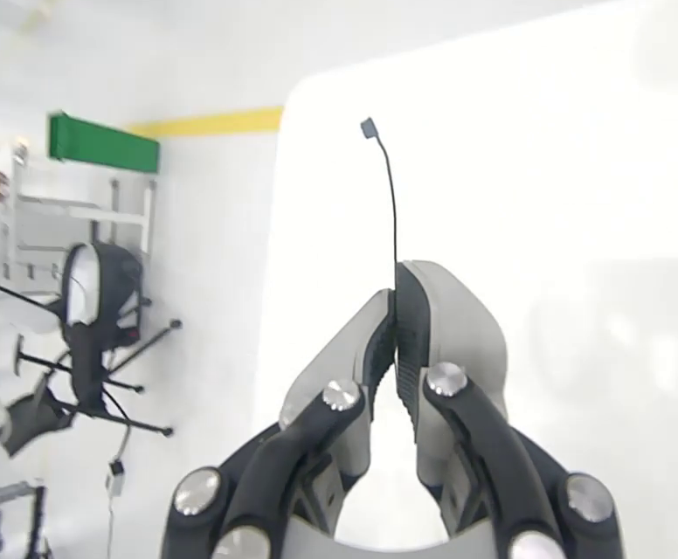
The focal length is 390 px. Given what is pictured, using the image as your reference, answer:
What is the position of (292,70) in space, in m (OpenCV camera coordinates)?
(-0.173, -0.846, 1.627)

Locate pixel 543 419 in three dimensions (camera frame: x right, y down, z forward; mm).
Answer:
(129, 88, 225)

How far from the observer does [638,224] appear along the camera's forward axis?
18.8cm

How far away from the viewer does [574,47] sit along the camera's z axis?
8.46 inches

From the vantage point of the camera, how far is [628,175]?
192 millimetres

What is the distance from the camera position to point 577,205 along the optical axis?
0.693 ft

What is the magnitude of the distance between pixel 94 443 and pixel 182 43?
296.5cm

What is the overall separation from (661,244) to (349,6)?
5.116ft

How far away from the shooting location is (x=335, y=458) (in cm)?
7.9

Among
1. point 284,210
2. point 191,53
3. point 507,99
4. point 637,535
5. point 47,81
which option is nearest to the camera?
point 637,535

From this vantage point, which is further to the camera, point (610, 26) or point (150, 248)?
point (150, 248)

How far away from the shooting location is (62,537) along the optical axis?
152.13 inches

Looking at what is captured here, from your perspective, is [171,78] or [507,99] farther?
[171,78]

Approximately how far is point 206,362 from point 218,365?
120 millimetres

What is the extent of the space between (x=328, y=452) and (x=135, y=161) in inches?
107.70

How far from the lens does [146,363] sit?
8.690ft

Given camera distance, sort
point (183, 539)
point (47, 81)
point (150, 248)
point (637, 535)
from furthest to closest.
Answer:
point (47, 81) → point (150, 248) → point (637, 535) → point (183, 539)

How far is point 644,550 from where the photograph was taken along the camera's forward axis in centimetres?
18.5

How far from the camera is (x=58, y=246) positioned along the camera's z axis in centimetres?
287.8

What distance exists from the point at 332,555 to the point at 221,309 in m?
2.010

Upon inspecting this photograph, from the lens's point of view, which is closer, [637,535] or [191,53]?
[637,535]

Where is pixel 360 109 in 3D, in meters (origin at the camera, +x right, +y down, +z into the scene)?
(0.022, -0.152, 0.350)

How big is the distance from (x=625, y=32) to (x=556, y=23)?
0.043 m
